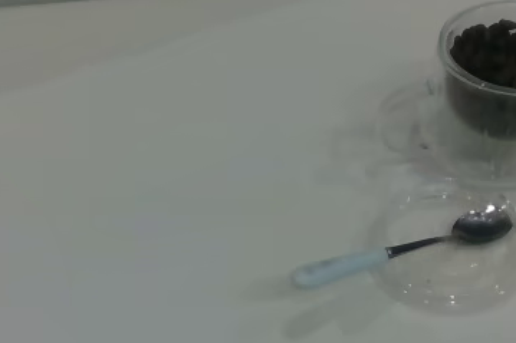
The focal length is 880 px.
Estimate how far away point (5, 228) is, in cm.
53.2
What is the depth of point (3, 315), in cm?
49.0
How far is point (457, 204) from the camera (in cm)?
51.7
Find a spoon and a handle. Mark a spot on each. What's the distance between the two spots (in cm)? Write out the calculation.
Spoon: at (477, 227), depth ≈ 49.7 cm
Handle: at (311, 276), depth ≈ 47.8 cm
Gap across the image ≈ 9.9 cm
Depth gap = 49.7 - 47.8 = 1.9 cm
Straight-line distance = √(gap across the image² + depth gap²) = √(9.9² + 1.9²) = 10.1 cm
